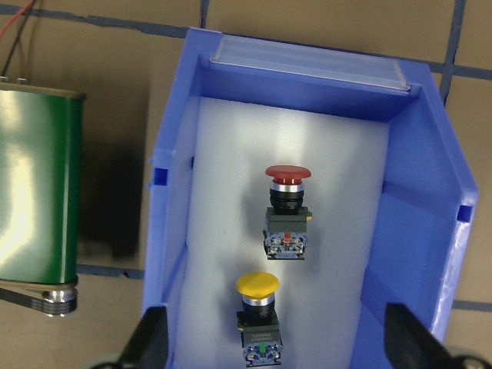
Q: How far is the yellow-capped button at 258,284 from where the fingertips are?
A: 6.2 in.
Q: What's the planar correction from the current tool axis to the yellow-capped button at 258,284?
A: 0.1 in left; 1.9 in down.
